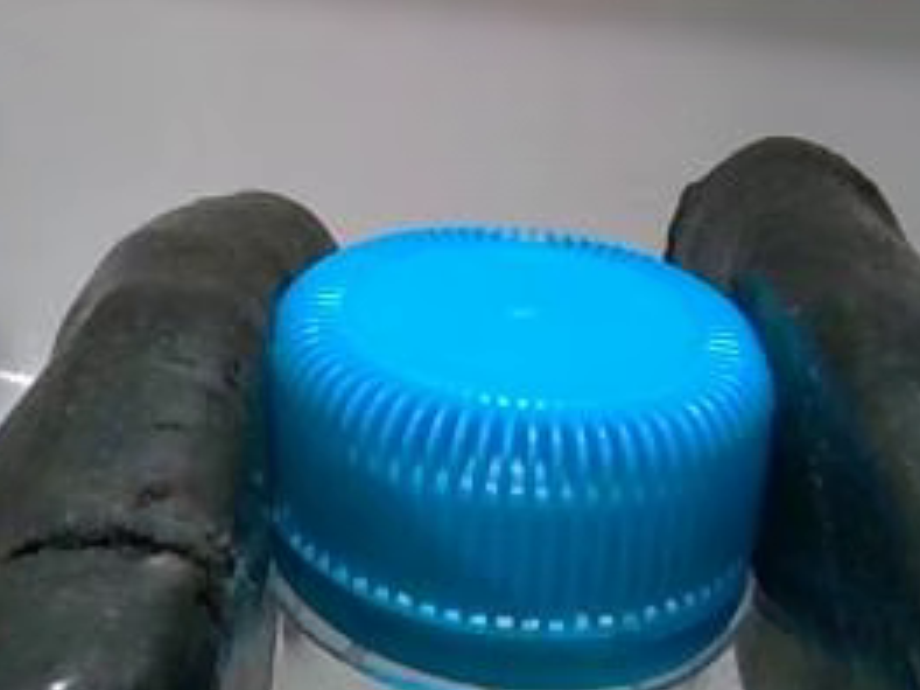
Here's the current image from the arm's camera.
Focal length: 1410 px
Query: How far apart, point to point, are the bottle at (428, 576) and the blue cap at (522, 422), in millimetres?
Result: Just about 9 mm.
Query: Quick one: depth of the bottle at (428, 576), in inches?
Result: 2.7 in or so.
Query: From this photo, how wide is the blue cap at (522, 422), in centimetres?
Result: roughly 2.5 cm
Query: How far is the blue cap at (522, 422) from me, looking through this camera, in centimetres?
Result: It's about 6.8 cm away.
